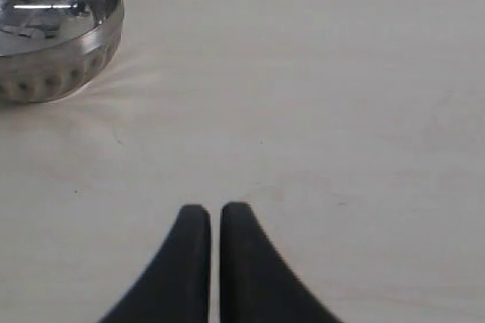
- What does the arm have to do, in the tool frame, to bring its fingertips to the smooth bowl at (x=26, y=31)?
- left: 156 millimeters, down: 44 millimeters, forward: 361 millimeters
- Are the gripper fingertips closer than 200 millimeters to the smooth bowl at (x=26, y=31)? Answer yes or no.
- no
